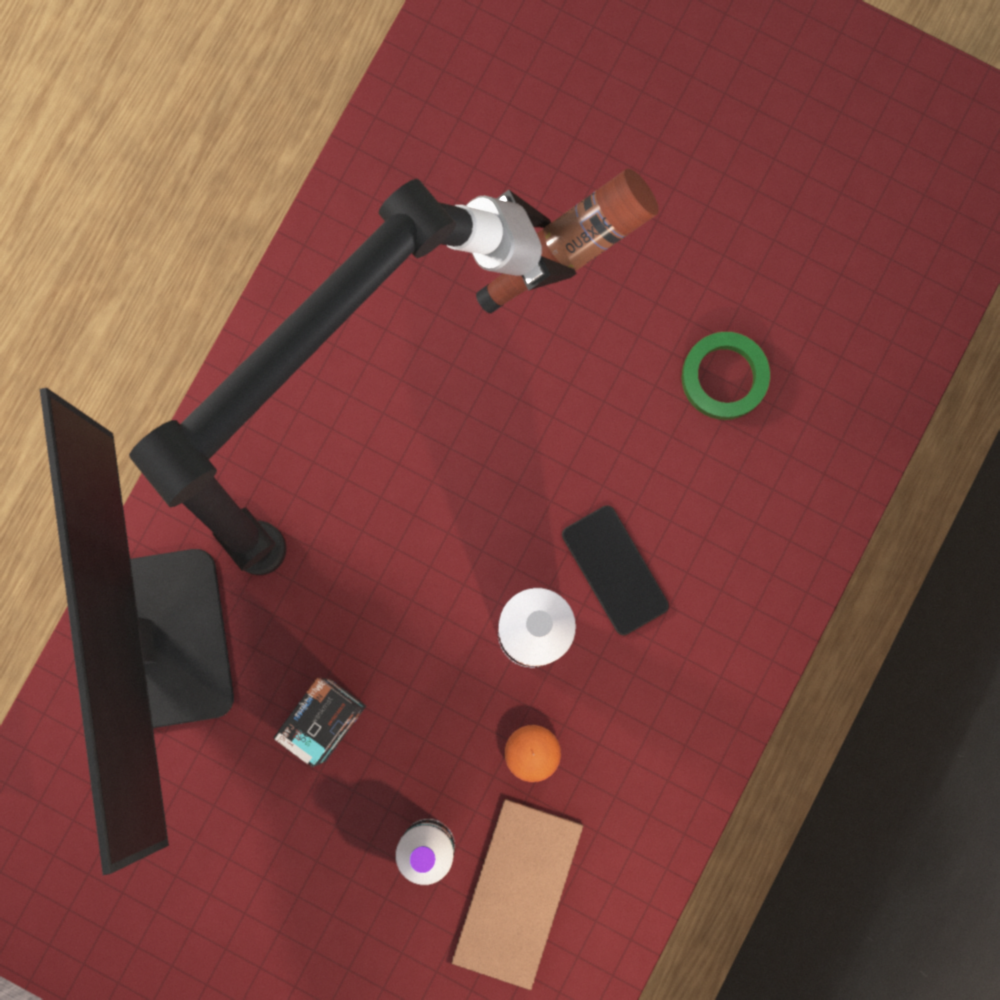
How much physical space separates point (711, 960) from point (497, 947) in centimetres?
96.3

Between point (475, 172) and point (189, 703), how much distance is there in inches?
31.19

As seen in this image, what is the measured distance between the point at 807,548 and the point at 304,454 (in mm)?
667

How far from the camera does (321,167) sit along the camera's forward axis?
7.306ft

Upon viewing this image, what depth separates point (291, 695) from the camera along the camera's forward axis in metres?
2.147

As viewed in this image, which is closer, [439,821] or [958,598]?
[439,821]

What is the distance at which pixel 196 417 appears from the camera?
1.471 meters

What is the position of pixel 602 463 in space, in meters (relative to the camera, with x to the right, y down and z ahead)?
(0.134, -0.048, 2.184)

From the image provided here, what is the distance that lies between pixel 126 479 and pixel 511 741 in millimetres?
1215

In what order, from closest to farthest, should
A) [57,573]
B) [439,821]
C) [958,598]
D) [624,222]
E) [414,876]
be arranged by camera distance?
[624,222] → [414,876] → [439,821] → [958,598] → [57,573]

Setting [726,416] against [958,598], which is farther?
[958,598]

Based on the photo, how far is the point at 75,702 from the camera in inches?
84.42

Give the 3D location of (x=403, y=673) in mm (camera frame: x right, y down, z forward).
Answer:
(-124, 224, 2152)

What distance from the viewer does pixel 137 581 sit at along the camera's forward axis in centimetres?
215.3

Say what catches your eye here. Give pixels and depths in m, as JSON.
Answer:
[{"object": "box", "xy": [319, 722], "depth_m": 1.979}]

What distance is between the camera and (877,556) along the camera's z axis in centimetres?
302.6

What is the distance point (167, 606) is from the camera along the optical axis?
2149 mm

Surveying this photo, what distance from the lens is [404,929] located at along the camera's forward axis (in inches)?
83.27
